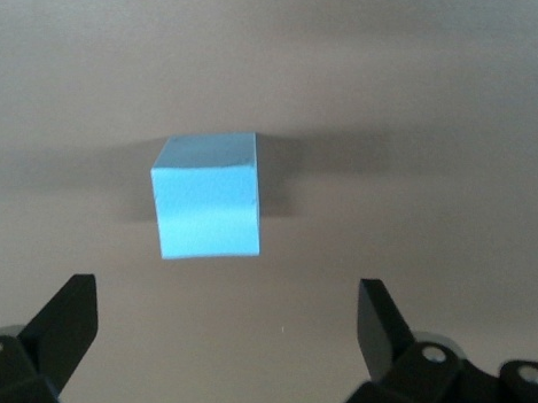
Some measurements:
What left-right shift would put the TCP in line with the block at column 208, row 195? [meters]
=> left: 0.017 meters
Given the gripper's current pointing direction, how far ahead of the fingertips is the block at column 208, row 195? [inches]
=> 3.6 inches
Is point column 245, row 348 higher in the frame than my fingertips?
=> no
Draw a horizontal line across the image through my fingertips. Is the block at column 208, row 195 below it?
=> no
